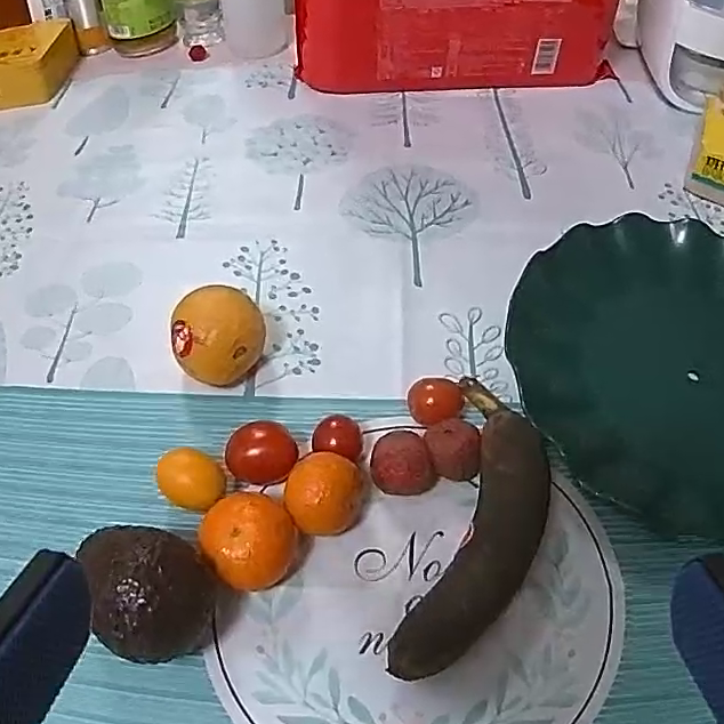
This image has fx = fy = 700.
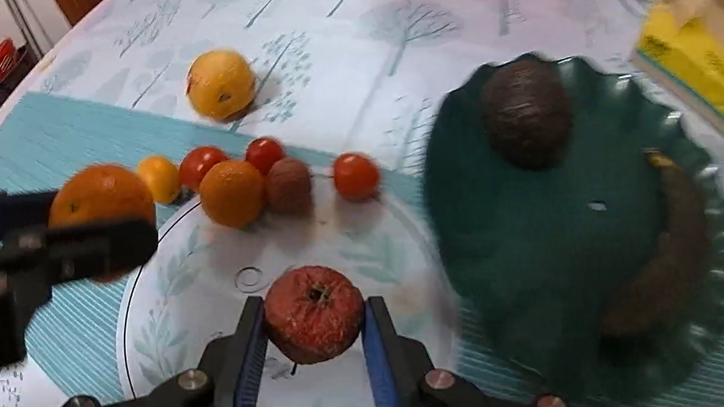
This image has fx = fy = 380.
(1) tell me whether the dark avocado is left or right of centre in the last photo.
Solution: Right
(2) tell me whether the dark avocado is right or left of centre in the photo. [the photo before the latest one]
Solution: Left
